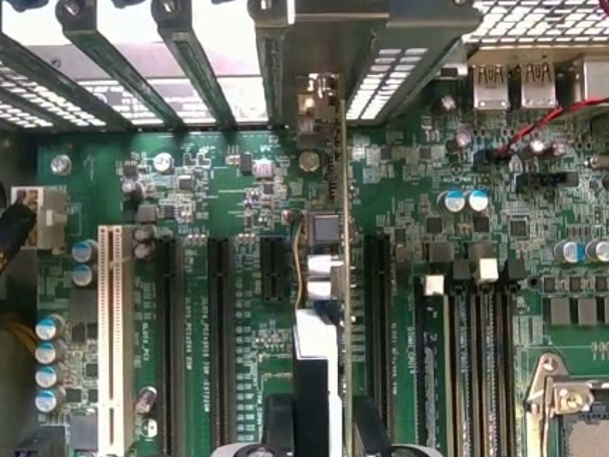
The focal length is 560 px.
Distance from point (23,235) to the green motherboard located at (192,177), in centimetres? Just the number.
7.2
50 cm — is the green motherboard located at (192,177) closer than that to the camera?
yes
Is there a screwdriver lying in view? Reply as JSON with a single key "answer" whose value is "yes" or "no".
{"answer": "no"}
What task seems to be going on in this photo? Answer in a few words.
Inserting or removing an expansion card
Check whether the distance from the camera to point (414,336) is below 55 cm.
yes
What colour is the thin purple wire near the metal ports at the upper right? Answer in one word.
Red
